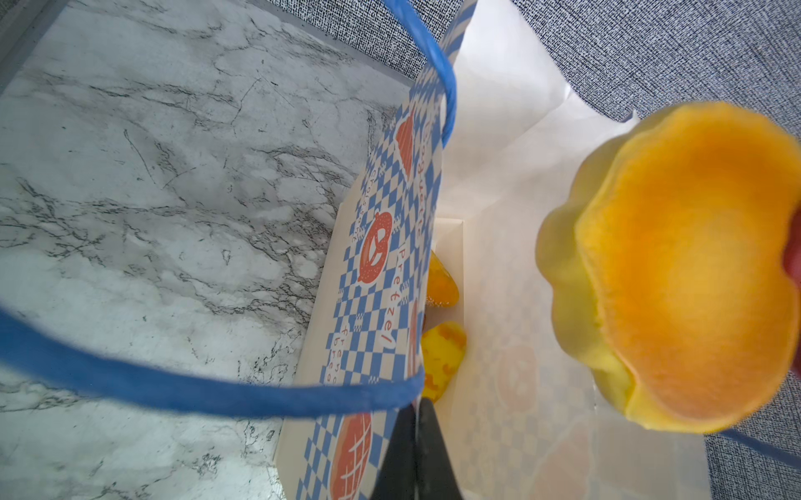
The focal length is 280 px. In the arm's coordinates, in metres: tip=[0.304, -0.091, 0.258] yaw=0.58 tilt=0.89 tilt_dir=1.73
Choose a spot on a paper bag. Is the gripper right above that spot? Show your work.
Paper bag: pixel (521, 126)
Where the gripper would land: (407, 415)
Gap right in the image: about 0.101 m
Gap up in the image: about 0.163 m
Image right, in the arm's axes = (cos(yaw), sin(yaw)) = (cos(0.58), sin(0.58)) = (0.836, 0.548)
Image up, in the arm's axes = (-sin(yaw), cos(yaw)) = (-0.548, 0.836)
Move = gap right * image right + gap up * image up = 0.101 * (0.836, 0.548) + 0.163 * (-0.548, 0.836) = (-0.005, 0.192) m
New position = tip + move = (0.304, -0.091) + (-0.005, 0.192) = (0.299, 0.101) m
Length of the move = sqrt((-0.005)^2 + 0.192^2) = 0.192 m
Lined up (within 0.02 m)? 0.192 >= 0.02, so no
